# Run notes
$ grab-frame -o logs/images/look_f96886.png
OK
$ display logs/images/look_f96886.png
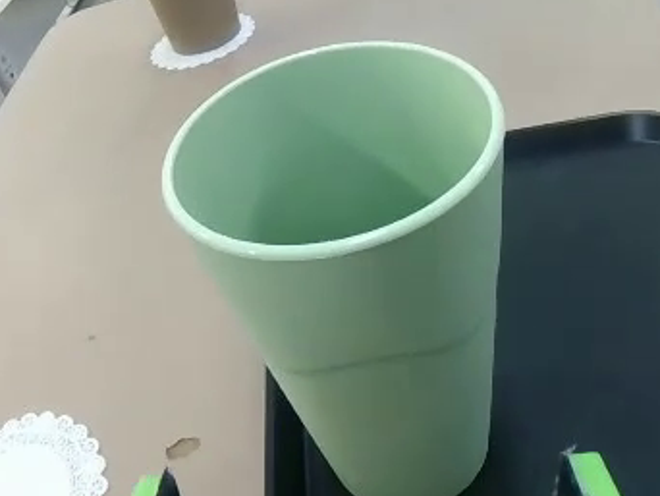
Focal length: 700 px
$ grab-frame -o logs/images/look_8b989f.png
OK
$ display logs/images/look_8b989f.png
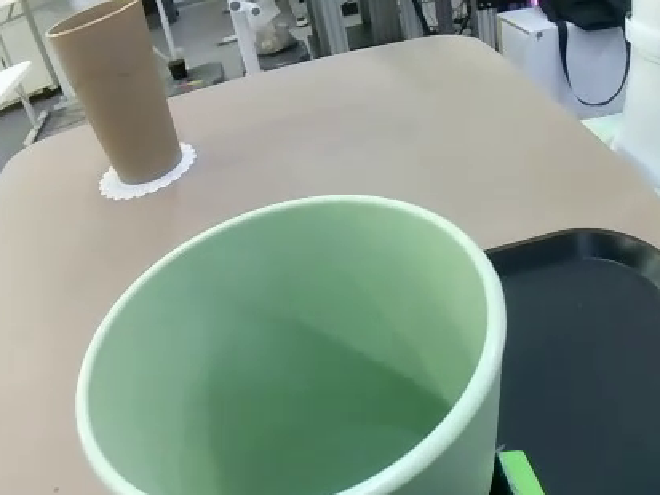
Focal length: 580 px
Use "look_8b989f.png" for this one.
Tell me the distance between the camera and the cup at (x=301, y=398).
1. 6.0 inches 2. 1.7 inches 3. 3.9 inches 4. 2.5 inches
1
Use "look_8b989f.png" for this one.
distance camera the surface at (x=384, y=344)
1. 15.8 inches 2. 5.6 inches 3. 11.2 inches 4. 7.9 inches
2
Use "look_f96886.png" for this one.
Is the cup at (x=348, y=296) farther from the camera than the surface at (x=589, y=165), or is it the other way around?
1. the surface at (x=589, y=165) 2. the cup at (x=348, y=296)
1
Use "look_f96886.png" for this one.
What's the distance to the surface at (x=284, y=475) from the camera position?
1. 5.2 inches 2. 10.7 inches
2
